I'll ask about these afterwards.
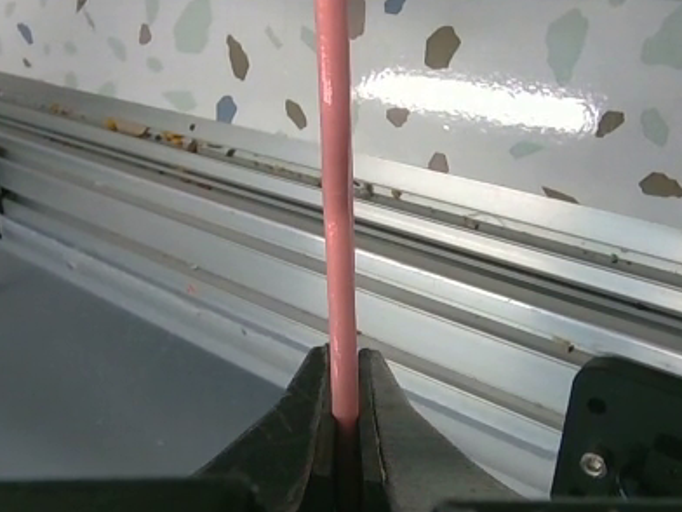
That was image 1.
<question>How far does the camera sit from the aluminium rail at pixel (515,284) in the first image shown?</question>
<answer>Approximately 26 centimeters.</answer>
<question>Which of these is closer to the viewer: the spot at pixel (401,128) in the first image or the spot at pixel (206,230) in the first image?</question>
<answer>The spot at pixel (401,128) in the first image.</answer>
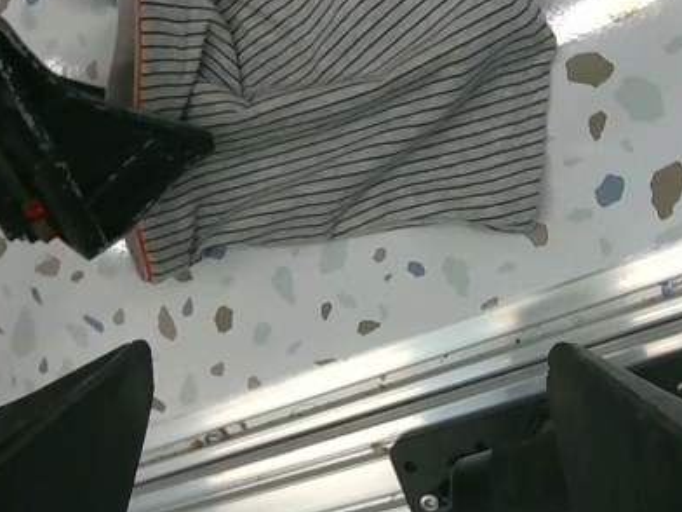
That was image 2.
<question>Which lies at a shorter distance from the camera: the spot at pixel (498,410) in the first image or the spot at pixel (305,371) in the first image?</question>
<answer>The spot at pixel (305,371) in the first image.</answer>
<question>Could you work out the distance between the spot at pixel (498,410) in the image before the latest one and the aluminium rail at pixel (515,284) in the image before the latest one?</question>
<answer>Approximately 5 centimeters.</answer>
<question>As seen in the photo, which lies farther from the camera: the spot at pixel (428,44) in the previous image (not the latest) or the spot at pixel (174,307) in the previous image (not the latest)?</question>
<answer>The spot at pixel (174,307) in the previous image (not the latest).</answer>
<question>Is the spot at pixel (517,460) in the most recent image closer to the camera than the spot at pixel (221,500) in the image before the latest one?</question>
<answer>No.</answer>
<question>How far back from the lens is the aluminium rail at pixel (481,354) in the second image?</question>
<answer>Approximately 36 centimeters.</answer>
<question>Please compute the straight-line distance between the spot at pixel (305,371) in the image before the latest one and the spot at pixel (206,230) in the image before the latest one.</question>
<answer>Approximately 24 centimeters.</answer>
